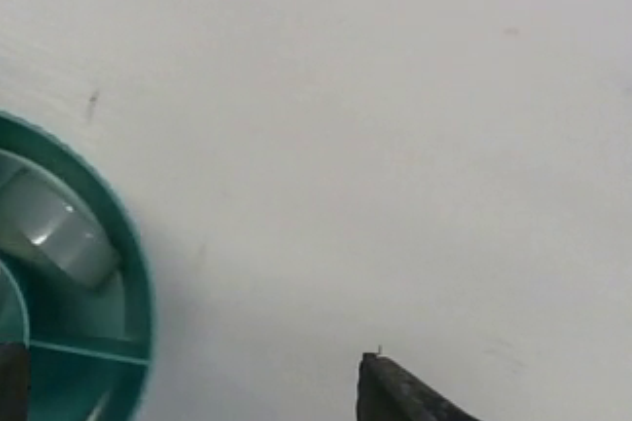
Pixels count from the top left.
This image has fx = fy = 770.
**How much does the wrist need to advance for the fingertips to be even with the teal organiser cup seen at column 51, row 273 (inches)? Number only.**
3.9

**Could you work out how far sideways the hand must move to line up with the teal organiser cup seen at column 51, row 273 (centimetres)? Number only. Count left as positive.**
5.6

